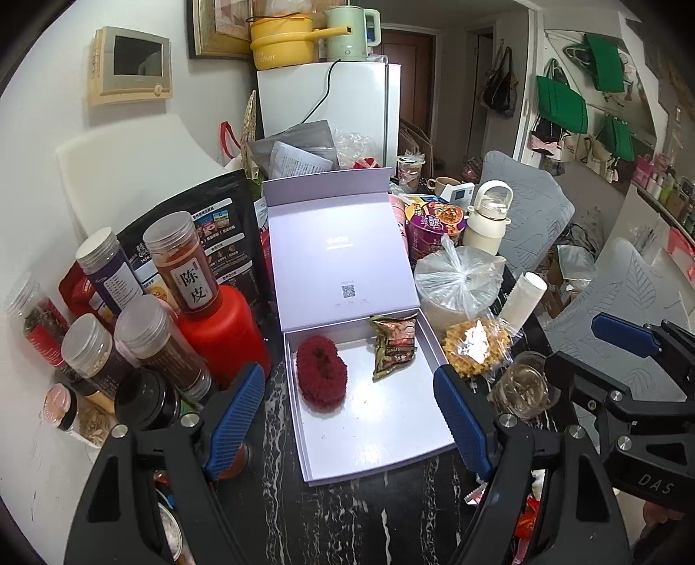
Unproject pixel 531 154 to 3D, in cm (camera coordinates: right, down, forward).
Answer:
(133.1, -100.4, 137.9)

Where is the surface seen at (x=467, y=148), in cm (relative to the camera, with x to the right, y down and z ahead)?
(143.4, -171.8, 257.0)

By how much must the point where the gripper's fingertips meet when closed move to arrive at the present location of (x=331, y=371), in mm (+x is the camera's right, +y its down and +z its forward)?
(-20, 72, 228)

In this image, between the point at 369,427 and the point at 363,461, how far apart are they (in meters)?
0.051

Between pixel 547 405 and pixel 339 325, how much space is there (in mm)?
328

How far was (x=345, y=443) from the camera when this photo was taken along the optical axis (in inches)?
12.81

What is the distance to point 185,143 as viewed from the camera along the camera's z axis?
426 millimetres

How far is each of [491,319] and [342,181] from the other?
0.347m

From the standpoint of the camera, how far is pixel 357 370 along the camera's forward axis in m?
0.407

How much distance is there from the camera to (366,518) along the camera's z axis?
9.89 inches

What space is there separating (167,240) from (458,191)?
688 millimetres

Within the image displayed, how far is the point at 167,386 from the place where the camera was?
199 millimetres

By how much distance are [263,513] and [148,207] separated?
0.501m

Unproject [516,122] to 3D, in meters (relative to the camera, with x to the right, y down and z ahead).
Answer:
(1.251, -1.262, 1.354)

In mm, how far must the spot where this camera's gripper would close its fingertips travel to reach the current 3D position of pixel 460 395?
61

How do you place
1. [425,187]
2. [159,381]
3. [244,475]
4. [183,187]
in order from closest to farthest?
[159,381]
[244,475]
[183,187]
[425,187]

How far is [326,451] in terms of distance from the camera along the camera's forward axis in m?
0.318

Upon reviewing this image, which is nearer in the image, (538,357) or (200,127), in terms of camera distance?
(538,357)

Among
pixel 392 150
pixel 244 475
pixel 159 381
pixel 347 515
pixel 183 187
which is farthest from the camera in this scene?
pixel 392 150

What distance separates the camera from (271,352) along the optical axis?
43.5 centimetres

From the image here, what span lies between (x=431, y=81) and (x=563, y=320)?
374.4 centimetres

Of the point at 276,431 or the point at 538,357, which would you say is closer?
the point at 538,357

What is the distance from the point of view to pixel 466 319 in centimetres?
39.4

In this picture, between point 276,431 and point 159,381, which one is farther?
point 276,431

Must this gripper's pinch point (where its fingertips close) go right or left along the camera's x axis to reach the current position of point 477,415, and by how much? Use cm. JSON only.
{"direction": "right", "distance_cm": 4.4}

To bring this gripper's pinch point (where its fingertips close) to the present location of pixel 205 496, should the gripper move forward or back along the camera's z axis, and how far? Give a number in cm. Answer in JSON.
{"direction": "back", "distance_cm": 8.6}

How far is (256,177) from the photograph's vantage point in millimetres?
562
